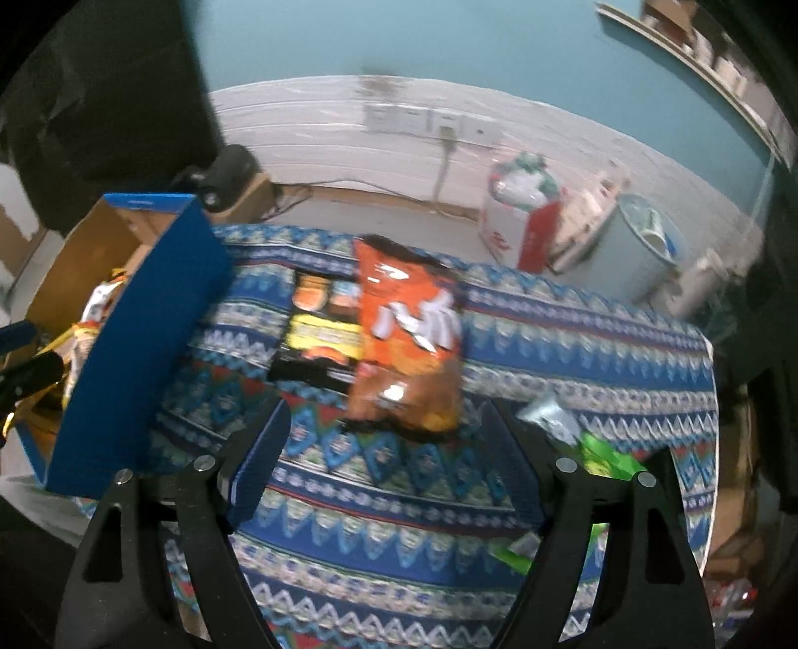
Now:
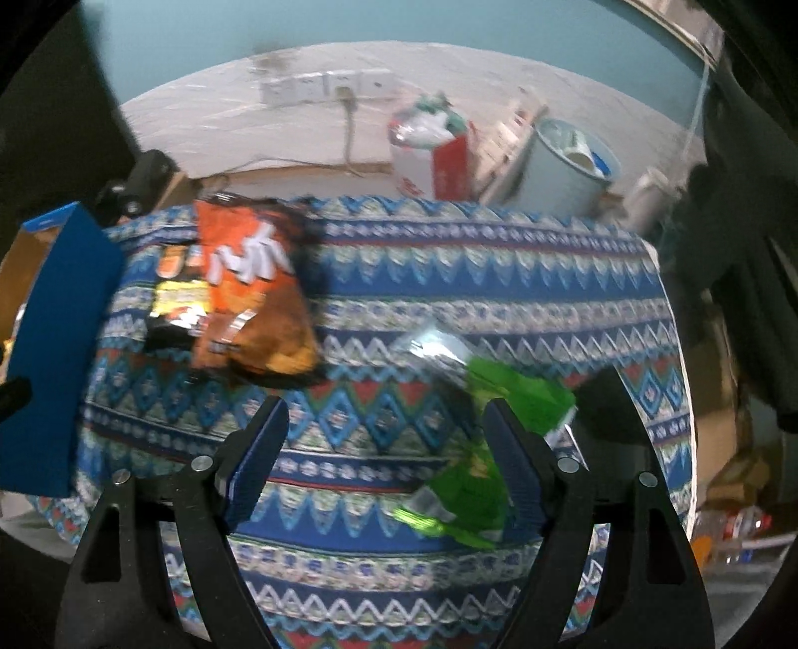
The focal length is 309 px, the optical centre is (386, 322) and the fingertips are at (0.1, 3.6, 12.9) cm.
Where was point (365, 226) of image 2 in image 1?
[503, 298]
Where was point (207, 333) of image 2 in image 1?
[366, 384]
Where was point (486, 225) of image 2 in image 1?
[598, 316]
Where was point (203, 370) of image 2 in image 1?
[359, 421]
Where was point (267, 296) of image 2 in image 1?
[442, 364]
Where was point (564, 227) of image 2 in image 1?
[651, 322]
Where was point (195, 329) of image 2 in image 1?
[340, 372]
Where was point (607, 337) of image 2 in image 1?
[667, 422]
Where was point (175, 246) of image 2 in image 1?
[313, 277]
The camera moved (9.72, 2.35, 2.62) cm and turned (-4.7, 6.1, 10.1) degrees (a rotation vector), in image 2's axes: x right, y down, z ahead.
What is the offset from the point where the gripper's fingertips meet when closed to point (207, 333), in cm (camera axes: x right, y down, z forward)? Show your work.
Same point in image 1: (366, 384)
Lens distortion: too large to triangulate
Estimated depth ~ 18.9 cm
Right of the camera ~ -12.5 cm
Down from the camera ~ 0.8 cm
From the fingertips = (right, down, depth) - fingertips = (-12.5, 0.8, 18.9) - (0.1, 3.6, 12.9) = (-12.6, -2.8, 6.0) cm
Between the fingers? no
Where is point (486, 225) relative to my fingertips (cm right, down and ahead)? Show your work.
Same point in image 1: (598, 316)
Lens distortion: too large to triangulate
Estimated depth ~ 27.1 cm
Right of the camera ~ 9.4 cm
Down from the camera ~ -9.2 cm
From the fingertips = (right, down, depth) - fingertips = (9.4, -9.2, 27.1) - (0.1, 3.6, 12.9) = (9.3, -12.8, 14.2) cm
Between the fingers? no
